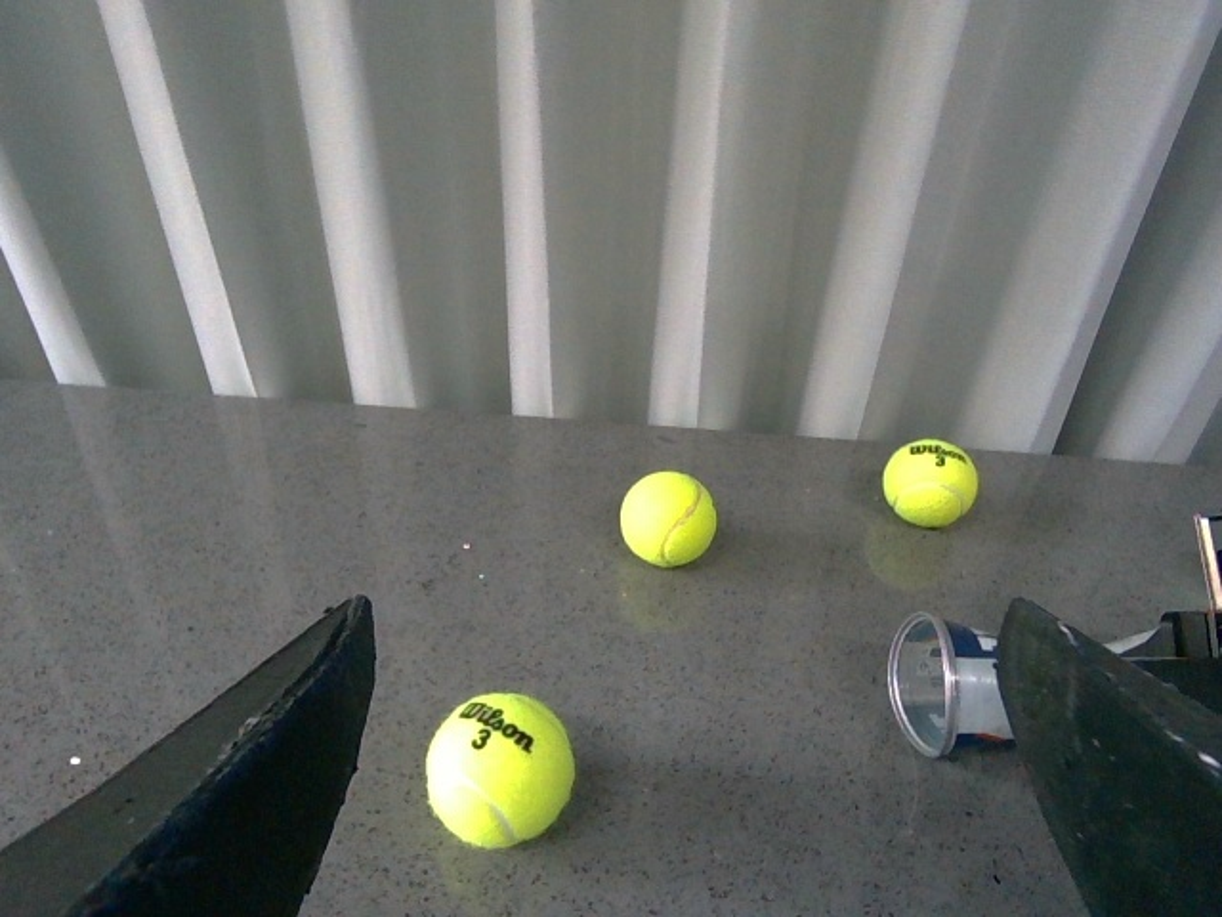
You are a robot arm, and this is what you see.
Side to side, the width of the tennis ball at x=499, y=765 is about 6.6 centimetres.
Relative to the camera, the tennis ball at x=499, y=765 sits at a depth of 32.9 centimetres.
